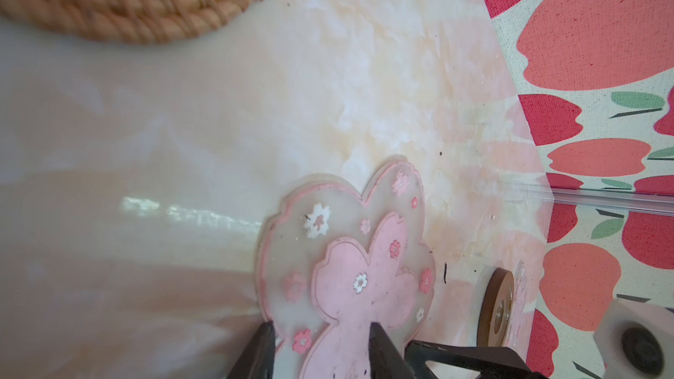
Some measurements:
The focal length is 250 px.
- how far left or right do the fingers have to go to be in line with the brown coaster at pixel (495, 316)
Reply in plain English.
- Laterally, the brown coaster at pixel (495, 316) lies away from the gripper tips by 0.211 m to the right.
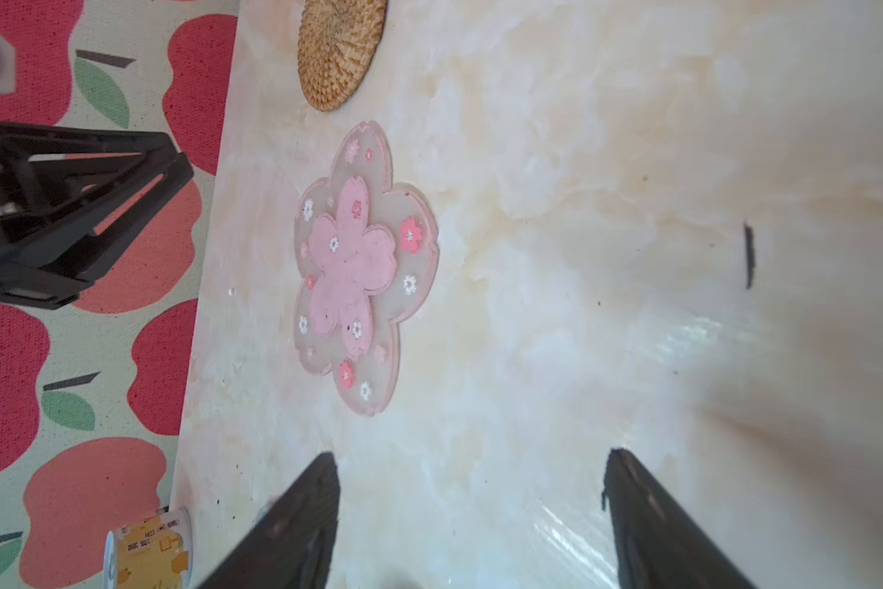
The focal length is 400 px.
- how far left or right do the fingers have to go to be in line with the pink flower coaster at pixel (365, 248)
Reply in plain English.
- Laterally, the pink flower coaster at pixel (365, 248) lies away from the gripper tips by 0.058 m to the left.
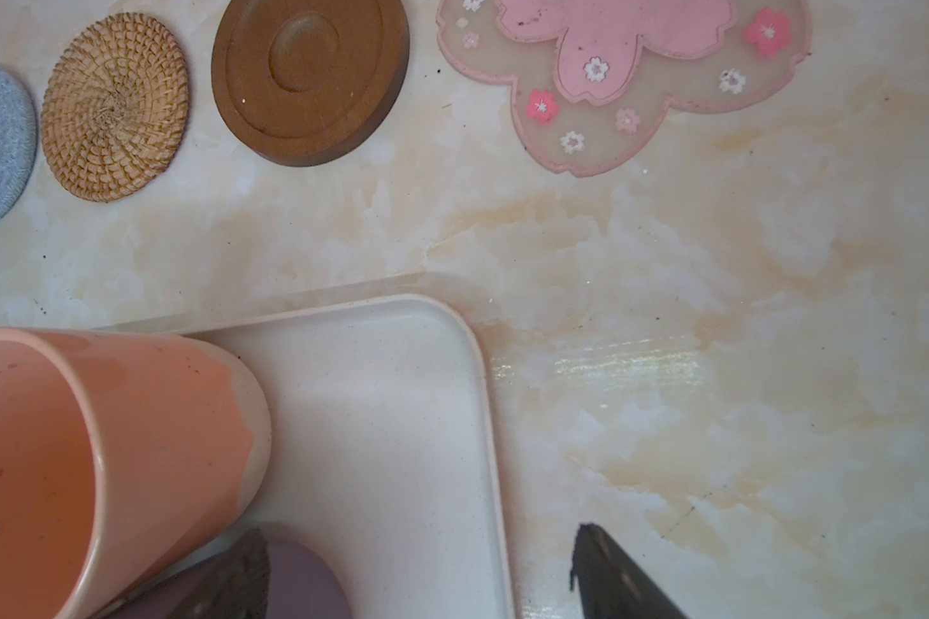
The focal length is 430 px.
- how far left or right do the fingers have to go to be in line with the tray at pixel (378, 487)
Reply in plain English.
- Laterally, the tray at pixel (378, 487) lies away from the gripper tips by 0.018 m to the left.
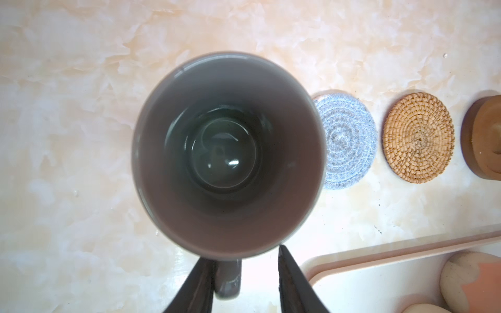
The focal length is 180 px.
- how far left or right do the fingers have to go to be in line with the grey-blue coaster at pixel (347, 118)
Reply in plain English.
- Laterally, the grey-blue coaster at pixel (347, 118) lies away from the gripper tips by 0.116 m to the right.
